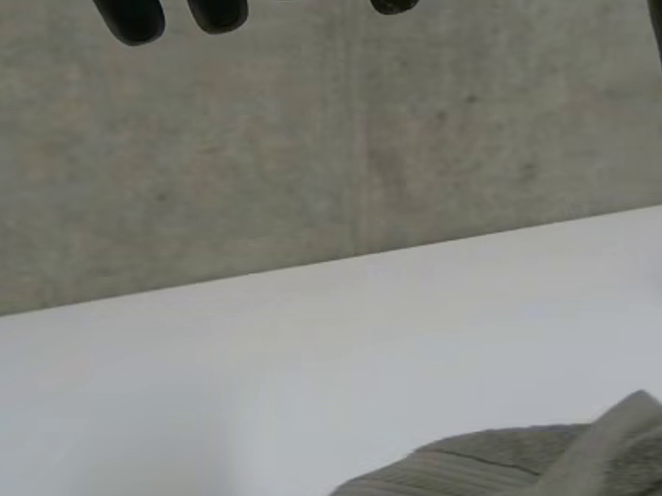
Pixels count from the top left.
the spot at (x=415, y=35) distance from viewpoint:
67 centimetres
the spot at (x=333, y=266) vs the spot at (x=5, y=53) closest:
the spot at (x=5, y=53)
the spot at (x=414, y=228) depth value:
76 centimetres
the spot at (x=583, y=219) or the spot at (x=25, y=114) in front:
the spot at (x=25, y=114)
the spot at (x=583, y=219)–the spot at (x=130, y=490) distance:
60 centimetres
